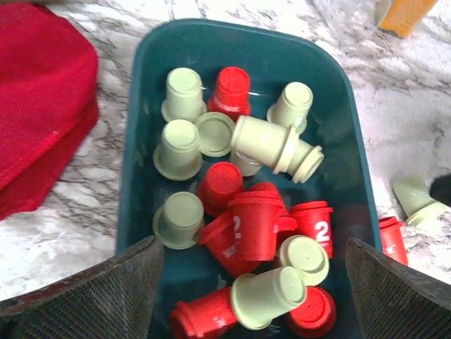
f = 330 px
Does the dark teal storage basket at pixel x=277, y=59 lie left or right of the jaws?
The dark teal storage basket? right.
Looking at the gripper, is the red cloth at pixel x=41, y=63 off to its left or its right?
Left, I think.
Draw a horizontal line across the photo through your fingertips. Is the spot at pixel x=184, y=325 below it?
Yes.
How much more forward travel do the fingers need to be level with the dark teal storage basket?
I'd say 7.4 in.
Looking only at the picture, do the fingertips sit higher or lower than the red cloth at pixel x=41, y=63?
The fingertips are lower in the picture.
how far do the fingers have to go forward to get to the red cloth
Estimated 5.9 in.
